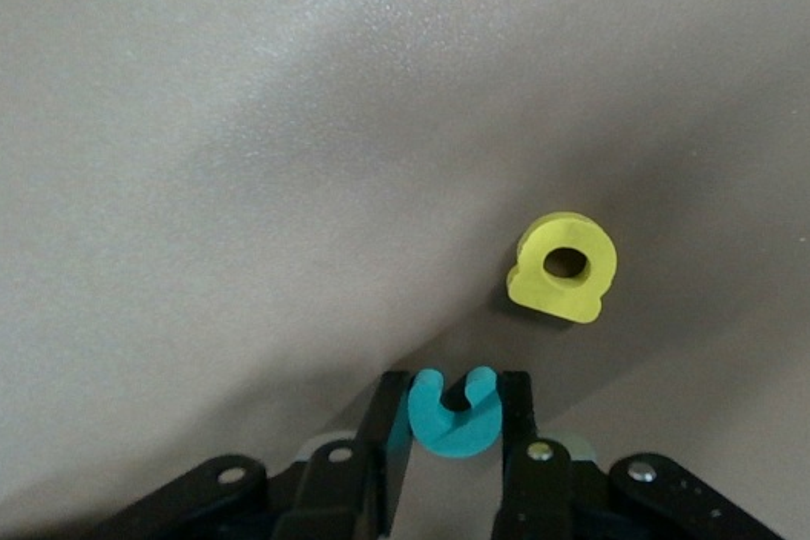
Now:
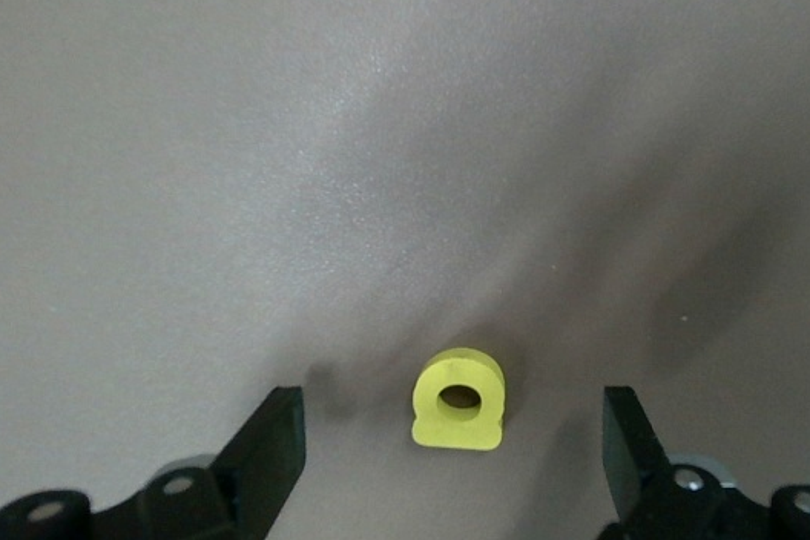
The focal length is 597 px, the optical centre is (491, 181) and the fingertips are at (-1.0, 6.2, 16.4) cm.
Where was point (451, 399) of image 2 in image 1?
[558, 263]
